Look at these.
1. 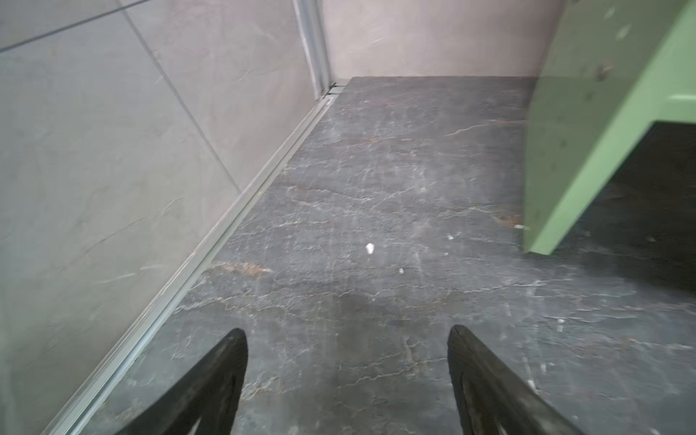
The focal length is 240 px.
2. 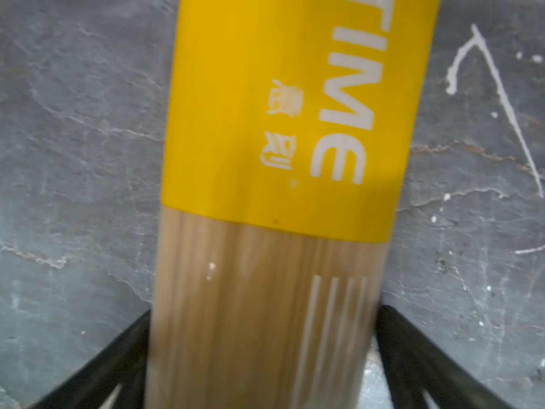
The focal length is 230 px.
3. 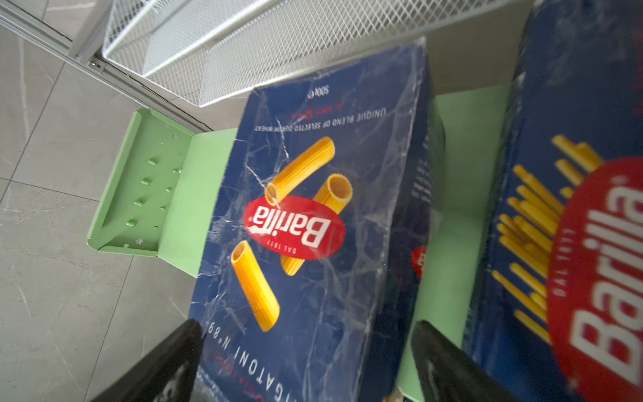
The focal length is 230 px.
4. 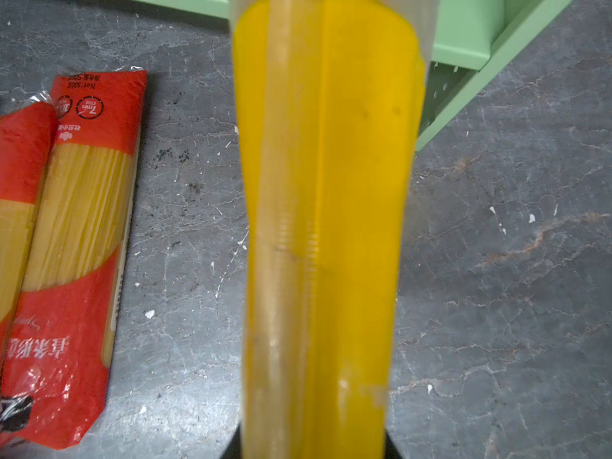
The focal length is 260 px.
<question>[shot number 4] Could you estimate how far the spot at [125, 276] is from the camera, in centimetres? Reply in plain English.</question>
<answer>Estimated at 23.4 cm.</answer>
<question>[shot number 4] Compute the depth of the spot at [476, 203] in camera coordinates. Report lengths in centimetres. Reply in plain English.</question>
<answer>27.4 cm from the camera.</answer>
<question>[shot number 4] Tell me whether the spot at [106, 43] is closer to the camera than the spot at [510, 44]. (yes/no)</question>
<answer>No.</answer>
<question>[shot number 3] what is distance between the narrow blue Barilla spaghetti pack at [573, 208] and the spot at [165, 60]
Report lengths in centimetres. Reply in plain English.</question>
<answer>They're about 37.9 cm apart.</answer>
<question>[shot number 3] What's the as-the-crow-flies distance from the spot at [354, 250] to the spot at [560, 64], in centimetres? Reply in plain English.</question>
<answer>Approximately 12.7 cm.</answer>
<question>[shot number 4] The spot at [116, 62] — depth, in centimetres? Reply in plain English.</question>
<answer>26.7 cm or so.</answer>
